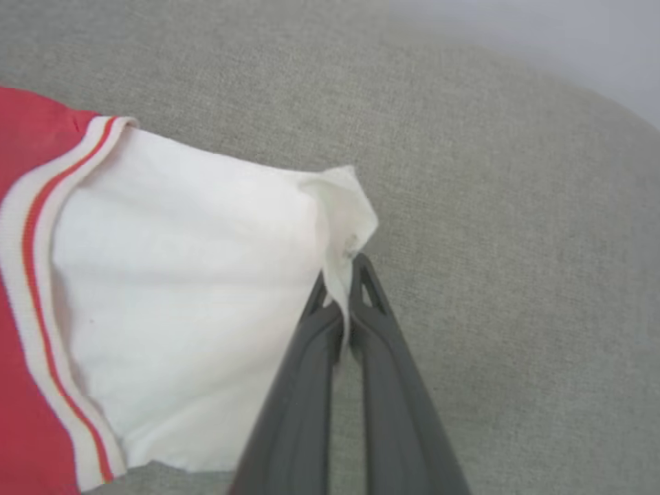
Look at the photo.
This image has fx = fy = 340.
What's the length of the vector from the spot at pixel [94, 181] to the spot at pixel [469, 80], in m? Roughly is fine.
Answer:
The distance is about 0.23 m.
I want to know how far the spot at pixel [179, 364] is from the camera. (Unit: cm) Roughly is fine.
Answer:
Looks like 15 cm.
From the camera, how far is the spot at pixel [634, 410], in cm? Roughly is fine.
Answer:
Close to 19 cm.
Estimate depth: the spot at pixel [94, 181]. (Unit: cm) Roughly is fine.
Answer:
Somewhere near 16 cm.
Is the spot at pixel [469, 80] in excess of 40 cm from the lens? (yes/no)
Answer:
No
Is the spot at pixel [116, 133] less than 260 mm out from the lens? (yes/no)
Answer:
Yes
